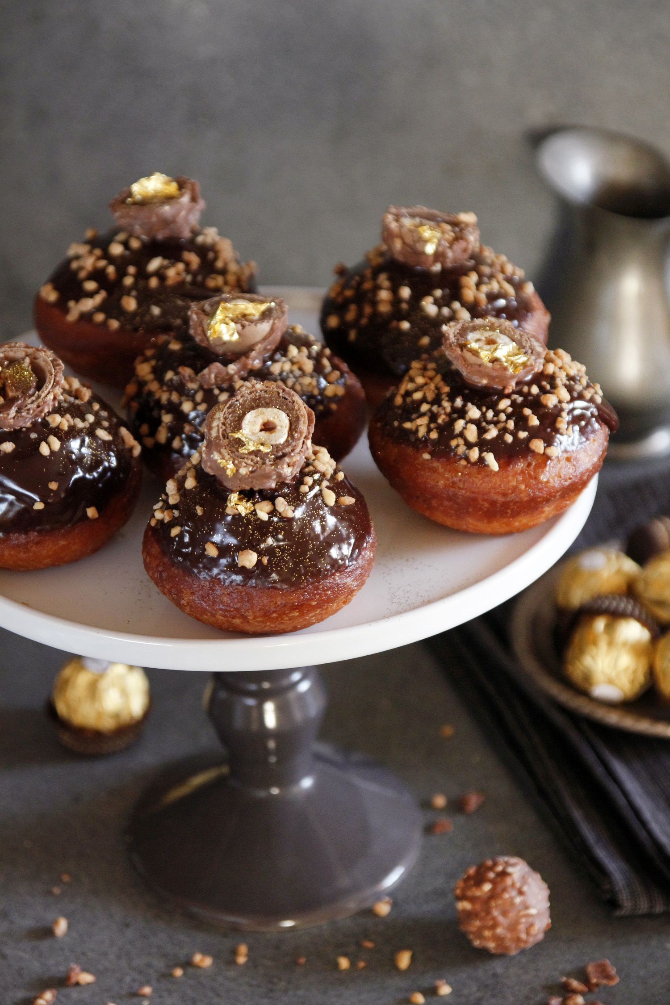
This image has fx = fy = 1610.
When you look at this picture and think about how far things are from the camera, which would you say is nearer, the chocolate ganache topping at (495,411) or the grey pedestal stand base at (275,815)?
the chocolate ganache topping
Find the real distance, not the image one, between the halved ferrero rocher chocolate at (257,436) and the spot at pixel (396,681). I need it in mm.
220 mm
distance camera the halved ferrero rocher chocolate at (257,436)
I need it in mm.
410 mm
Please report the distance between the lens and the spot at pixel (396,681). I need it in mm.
609 mm
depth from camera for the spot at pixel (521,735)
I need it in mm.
567 mm
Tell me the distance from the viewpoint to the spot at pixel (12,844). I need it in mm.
534 mm
